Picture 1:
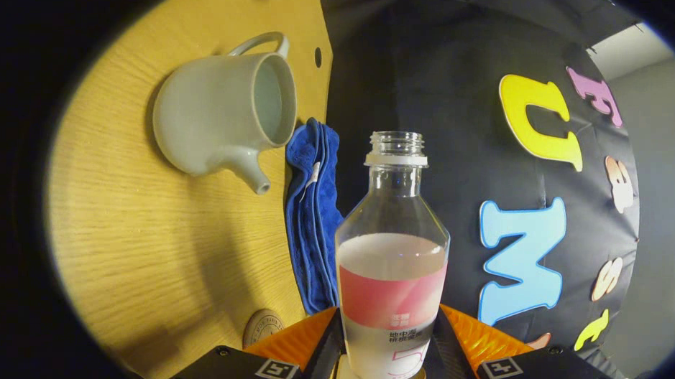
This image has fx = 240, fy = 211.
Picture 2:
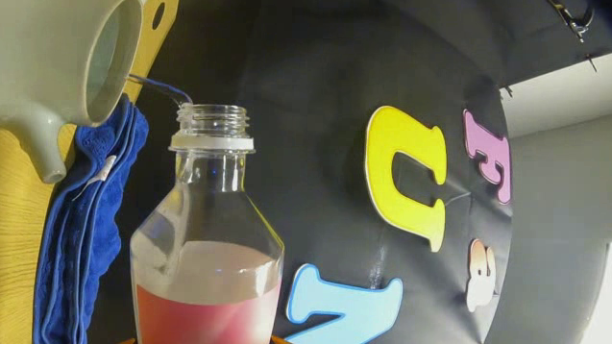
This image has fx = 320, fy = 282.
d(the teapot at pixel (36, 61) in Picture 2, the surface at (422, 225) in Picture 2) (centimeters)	79
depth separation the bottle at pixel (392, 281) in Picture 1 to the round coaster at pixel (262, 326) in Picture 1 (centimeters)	11
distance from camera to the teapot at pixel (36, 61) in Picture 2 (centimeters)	7
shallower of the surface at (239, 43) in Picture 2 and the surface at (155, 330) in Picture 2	surface at (155, 330) in Picture 2
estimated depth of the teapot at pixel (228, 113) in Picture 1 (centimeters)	11
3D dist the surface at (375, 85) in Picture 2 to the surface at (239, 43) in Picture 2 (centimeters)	35
